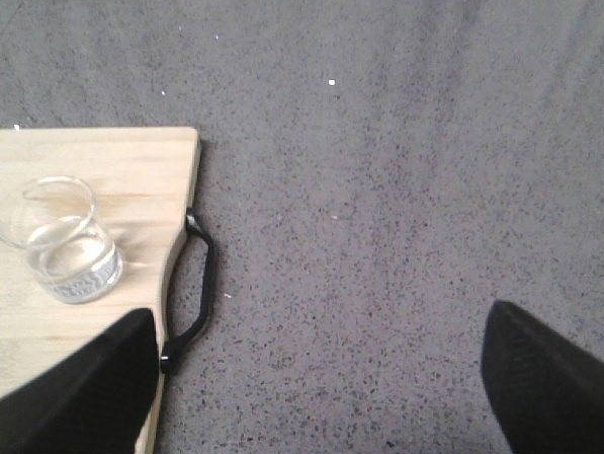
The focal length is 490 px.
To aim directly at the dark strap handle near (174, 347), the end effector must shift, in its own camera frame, down.
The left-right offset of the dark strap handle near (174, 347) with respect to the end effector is 8.4 cm left.
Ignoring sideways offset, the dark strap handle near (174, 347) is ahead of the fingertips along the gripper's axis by 13.6 cm.
